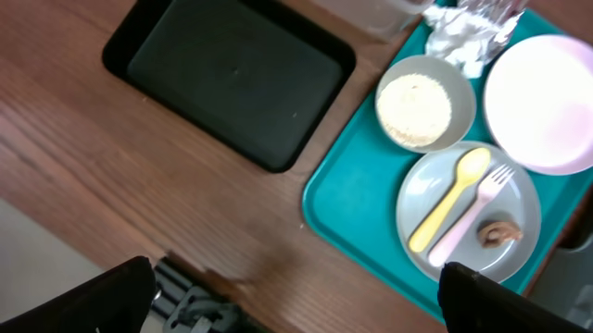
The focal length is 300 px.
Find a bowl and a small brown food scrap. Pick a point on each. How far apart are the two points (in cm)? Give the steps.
Bowl: pixel (424, 65), depth ≈ 37.6 cm
Small brown food scrap: pixel (498, 232), depth ≈ 37.8 cm
Offset across the image ≈ 23.2 cm
Depth offset = 37.8 − 37.6 = 0.2 cm
Straight-line distance = √(offset across the image² + depth offset²) = √(23.2² + 0.2²) = 23.2 cm
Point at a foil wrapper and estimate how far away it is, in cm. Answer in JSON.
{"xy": [473, 26], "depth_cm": 37.0}
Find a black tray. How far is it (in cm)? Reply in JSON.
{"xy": [242, 66], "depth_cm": 40.1}
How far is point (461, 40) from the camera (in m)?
0.38
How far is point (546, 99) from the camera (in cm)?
40.7
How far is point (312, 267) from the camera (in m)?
0.39
